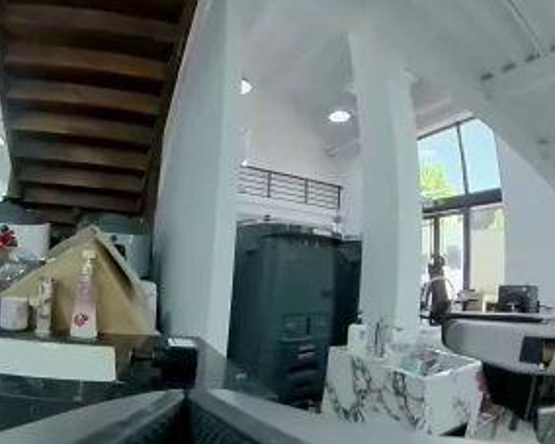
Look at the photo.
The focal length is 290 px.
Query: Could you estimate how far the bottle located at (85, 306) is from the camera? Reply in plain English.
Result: It's 2.2 ft away.
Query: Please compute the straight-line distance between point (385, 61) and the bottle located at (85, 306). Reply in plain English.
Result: Best guess: 6.3 ft.
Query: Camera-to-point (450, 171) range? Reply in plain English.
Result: Depth: 14.2 ft.
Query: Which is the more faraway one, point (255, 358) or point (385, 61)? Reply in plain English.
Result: I think point (385, 61).
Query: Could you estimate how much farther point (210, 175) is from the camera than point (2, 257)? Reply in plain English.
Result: 1.9 ft farther.
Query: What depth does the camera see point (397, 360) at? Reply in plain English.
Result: 4.3 ft from the camera.
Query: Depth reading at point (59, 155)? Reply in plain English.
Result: 6.3 ft.
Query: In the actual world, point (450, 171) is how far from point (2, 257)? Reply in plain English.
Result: Straight line: 16.7 ft.
